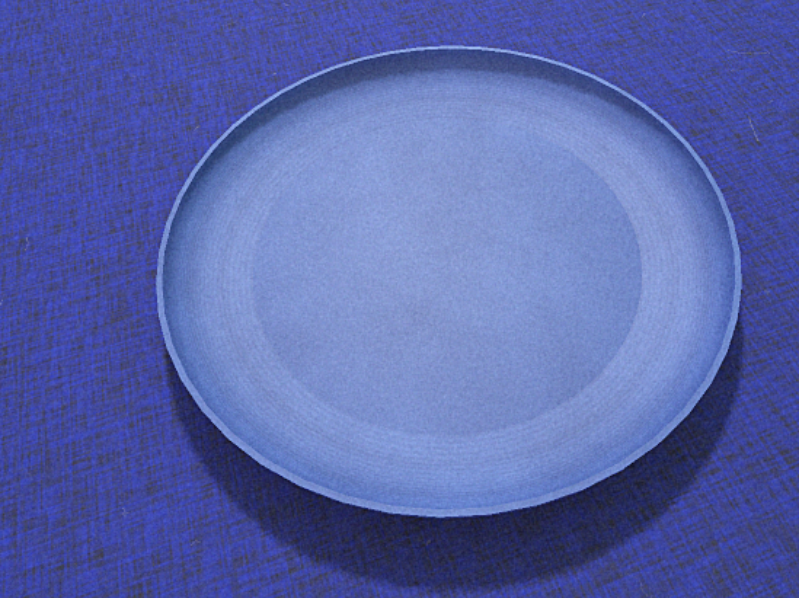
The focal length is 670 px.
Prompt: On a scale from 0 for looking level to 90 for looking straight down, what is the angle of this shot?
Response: About 57 deg.

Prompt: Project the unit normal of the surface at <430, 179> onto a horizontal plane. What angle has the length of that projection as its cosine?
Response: About 90 deg.

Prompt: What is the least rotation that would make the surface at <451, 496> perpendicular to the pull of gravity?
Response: About 32 deg.

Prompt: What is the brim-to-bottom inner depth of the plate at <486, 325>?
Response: About 1.7 cm.

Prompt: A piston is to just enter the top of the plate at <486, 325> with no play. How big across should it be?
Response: About 21.1 cm.

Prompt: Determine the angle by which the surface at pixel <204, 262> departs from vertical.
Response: About 66 deg.

